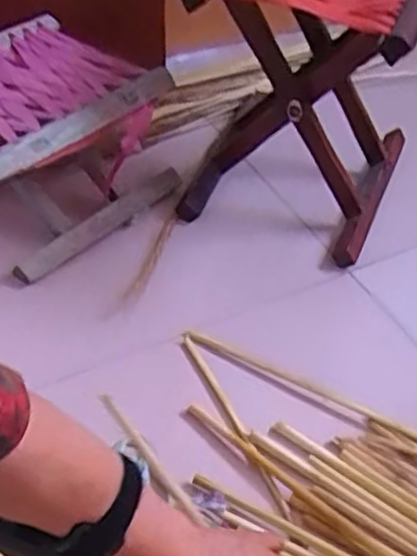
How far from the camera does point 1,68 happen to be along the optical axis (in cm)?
91.6

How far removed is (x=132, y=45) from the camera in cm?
112.2

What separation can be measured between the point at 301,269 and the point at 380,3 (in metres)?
0.317

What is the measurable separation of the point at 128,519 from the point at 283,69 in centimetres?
65.2

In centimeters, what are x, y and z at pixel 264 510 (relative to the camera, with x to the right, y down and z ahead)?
(5.4, 22.8, 64.0)

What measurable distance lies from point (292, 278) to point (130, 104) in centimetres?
28.6

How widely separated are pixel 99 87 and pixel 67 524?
23.89 inches

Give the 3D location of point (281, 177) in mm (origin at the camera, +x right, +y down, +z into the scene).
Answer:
(108, -138, 1036)

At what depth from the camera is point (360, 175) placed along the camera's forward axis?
1.054m

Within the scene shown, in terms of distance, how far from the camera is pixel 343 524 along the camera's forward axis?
629 millimetres

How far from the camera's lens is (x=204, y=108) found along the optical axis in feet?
3.633

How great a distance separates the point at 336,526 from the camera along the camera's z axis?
2.060ft

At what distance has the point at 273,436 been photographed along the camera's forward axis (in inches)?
28.17

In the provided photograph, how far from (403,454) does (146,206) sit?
1.563 feet

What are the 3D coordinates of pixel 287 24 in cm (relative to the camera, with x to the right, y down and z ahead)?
(12.3, -36.7, 111.5)

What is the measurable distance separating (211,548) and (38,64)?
2.198 ft

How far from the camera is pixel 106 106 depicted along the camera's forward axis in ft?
2.822

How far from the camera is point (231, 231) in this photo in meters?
0.980
